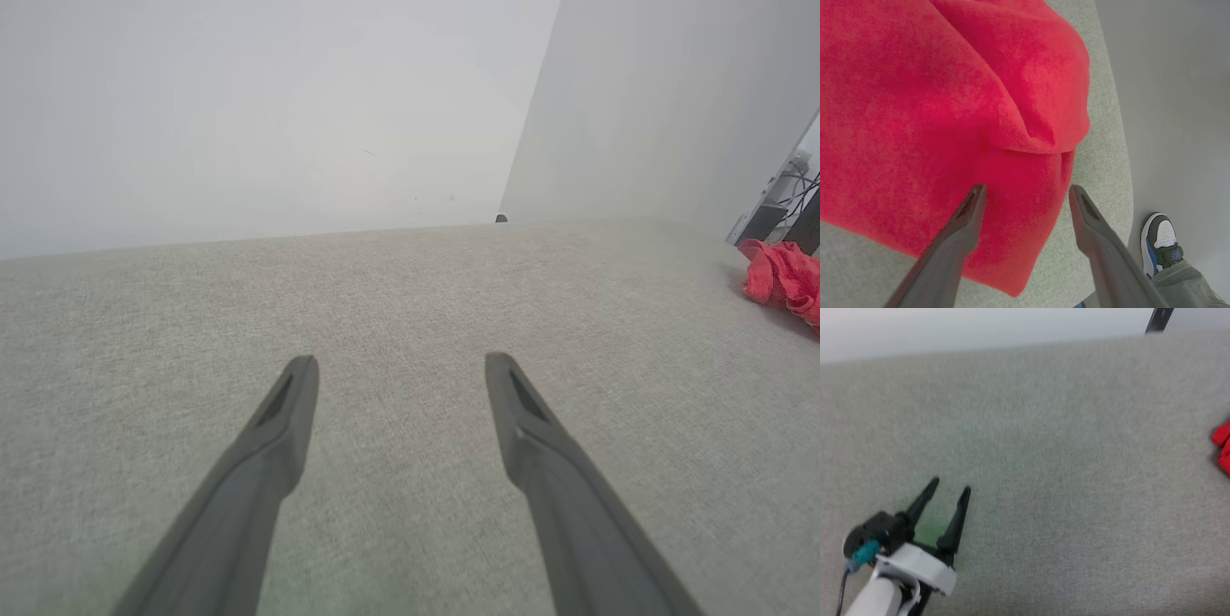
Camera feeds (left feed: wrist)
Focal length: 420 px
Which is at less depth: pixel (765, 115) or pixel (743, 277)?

pixel (743, 277)

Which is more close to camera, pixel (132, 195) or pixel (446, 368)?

pixel (446, 368)

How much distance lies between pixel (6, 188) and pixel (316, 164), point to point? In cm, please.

30.1 centimeters

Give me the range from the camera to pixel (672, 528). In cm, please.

17.9 centimeters

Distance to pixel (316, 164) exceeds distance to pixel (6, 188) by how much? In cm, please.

13.2 centimeters

